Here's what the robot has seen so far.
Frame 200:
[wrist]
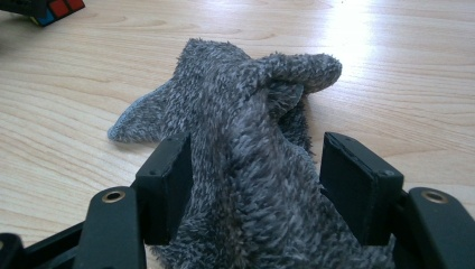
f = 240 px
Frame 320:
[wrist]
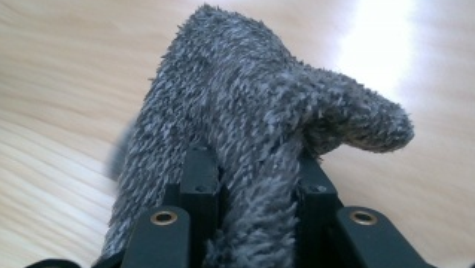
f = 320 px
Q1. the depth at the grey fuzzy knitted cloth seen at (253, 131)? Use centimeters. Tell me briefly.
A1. It's 8.5cm away.

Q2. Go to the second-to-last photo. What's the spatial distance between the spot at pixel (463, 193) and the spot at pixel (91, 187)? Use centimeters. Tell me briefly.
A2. That's roughly 21.0cm.

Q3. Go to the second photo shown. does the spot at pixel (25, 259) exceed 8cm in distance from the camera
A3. yes

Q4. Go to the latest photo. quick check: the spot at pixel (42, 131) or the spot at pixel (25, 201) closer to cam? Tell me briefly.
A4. Should be the spot at pixel (25, 201).

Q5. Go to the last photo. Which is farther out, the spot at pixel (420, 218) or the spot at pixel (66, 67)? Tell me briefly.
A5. The spot at pixel (66, 67) lies farther out.

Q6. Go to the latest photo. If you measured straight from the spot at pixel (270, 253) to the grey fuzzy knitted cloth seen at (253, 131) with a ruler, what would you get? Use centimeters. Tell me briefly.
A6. 3.1cm

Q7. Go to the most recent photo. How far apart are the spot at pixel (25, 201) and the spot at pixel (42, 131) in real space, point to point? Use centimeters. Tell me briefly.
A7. About 5.1cm.

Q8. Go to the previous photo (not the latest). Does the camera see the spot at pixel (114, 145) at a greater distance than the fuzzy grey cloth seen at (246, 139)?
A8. yes

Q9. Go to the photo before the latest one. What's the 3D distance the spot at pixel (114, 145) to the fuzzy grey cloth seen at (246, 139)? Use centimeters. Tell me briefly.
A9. About 12.2cm apart.

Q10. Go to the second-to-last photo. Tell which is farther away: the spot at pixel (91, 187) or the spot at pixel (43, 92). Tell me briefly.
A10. That would be the spot at pixel (43, 92).

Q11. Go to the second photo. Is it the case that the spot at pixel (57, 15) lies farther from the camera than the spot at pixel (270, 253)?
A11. yes

